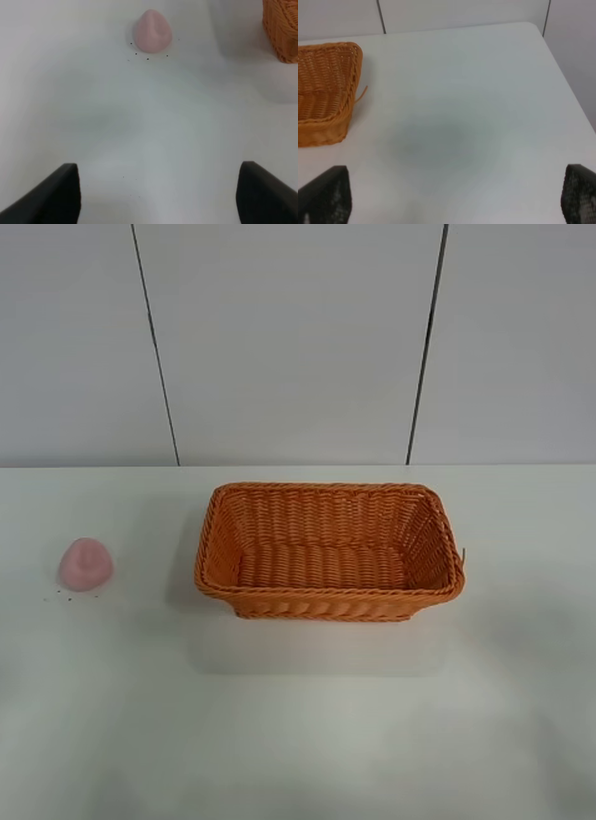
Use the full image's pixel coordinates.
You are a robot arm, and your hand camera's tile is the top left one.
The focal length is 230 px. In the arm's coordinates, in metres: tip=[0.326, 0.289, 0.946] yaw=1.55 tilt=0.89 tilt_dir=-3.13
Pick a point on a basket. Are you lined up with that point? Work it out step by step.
Basket: pixel (281, 28)
Spot straight below the gripper: (154, 214)
Gap right in the picture: about 0.214 m
Gap up in the picture: about 0.274 m
Picture right, in the arm's axes = (cos(yaw), sin(yaw)) = (cos(1.55), sin(1.55)) = (0.021, 1.000)
Picture up, in the arm's axes = (-sin(yaw), cos(yaw)) = (-1.000, 0.021)
Move = gap right * picture right + gap up * picture up = 0.214 * (0.021, 1.000) + 0.274 * (-1.000, 0.021) = (-0.270, 0.220) m
New position = tip + move = (0.326, 0.289) + (-0.270, 0.220) = (0.056, 0.509) m
Length of the move = sqrt((-0.270)^2 + 0.220^2) = 0.348 m
Lined up (within 0.02 m)? 0.348 >= 0.02, so no
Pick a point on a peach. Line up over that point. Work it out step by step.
Peach: pixel (152, 31)
Spot straight below the gripper: (154, 214)
Gap right in the picture: about 0.000 m
Gap up in the picture: about 0.317 m
Picture right, in the arm's axes = (cos(yaw), sin(yaw)) = (cos(1.55), sin(1.55)) = (0.021, 1.000)
Picture up, in the arm's axes = (-sin(yaw), cos(yaw)) = (-1.000, 0.021)
Move = gap right * picture right + gap up * picture up = 0.000 * (0.021, 1.000) + 0.317 * (-1.000, 0.021) = (-0.317, 0.007) m
New position = tip + move = (0.326, 0.289) + (-0.317, 0.007) = (0.009, 0.296) m
Length of the move = sqrt((-0.317)^2 + 0.007^2) = 0.317 m
Lined up before moving (within 0.02 m)? 0.317 >= 0.02, so no
